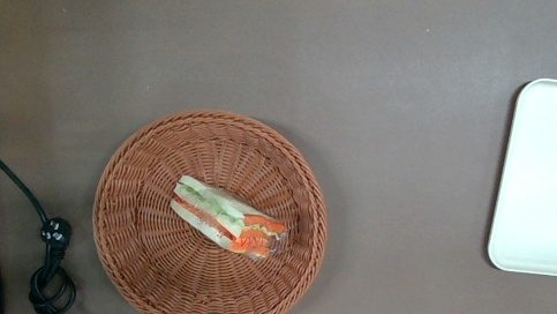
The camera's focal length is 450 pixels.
Operator: If the sandwich were used as a stand-in for the size of the basket at <140, 273>, would that overestimate or underestimate the size of the basket at <140, 273>?
[A] overestimate [B] underestimate
Robot: [B]
Operator: Lit by the same flash from equal distance, which of the sandwich or the basket at <140, 273> would block more of the light?
[A] the basket [B] the sandwich
Robot: [A]
Operator: On a centred gripper, which side is a bumper pad against the basket at <140, 273> least needed, right or left?
[A] right [B] left
Robot: [A]
